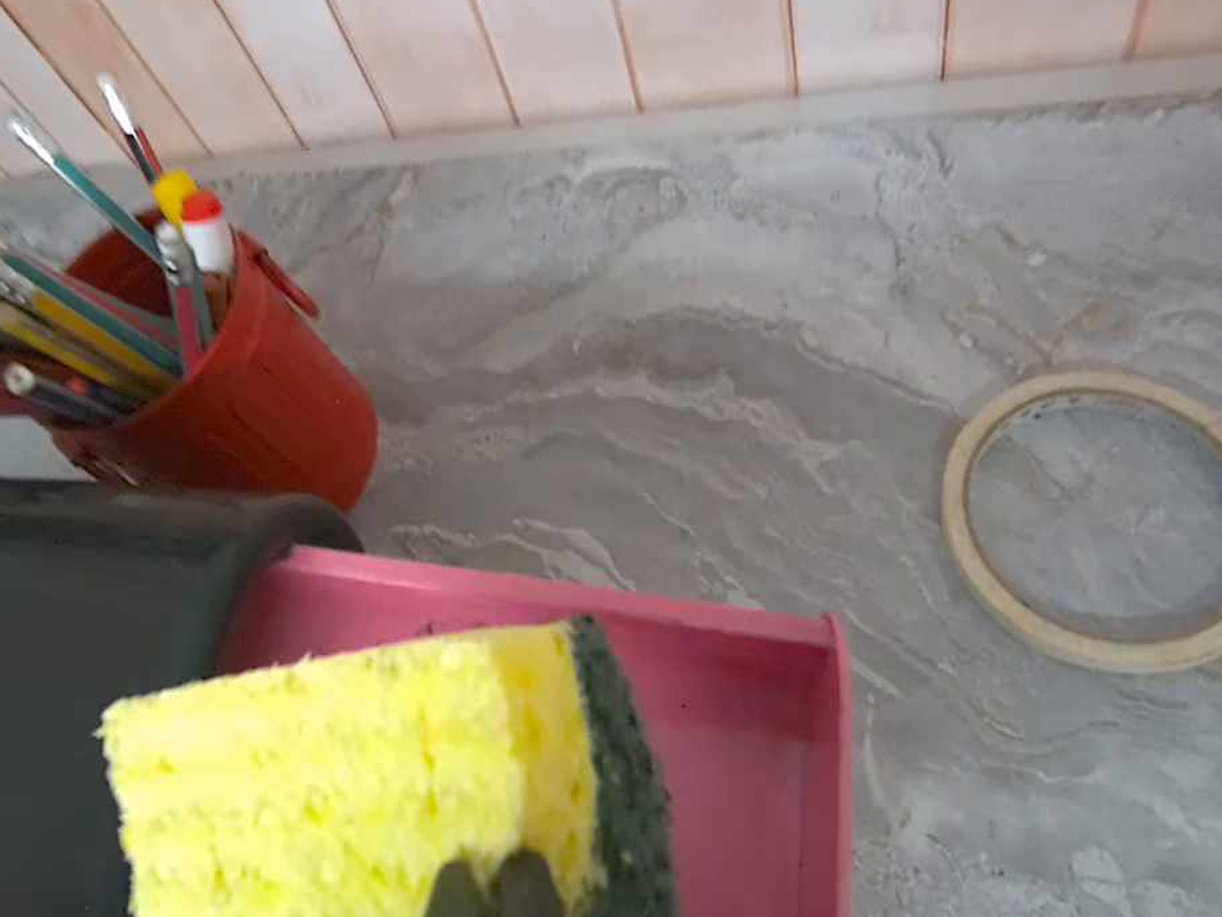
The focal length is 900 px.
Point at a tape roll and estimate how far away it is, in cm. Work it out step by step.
Position in the image: (1094, 651)
Edges: (1116, 373), (1116, 671)
Apparent span = 671 − 373 = 298 px
Actual span ≈ 9.4 cm
Distance from the camera = focal length × actual span ÷ apparent span = 900 × 9.4 ÷ 298 = 28.4 cm
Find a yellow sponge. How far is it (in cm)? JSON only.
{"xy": [301, 786], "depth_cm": 9.7}
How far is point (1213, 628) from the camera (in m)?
0.263
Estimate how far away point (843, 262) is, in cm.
37.1
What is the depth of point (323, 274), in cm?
47.6
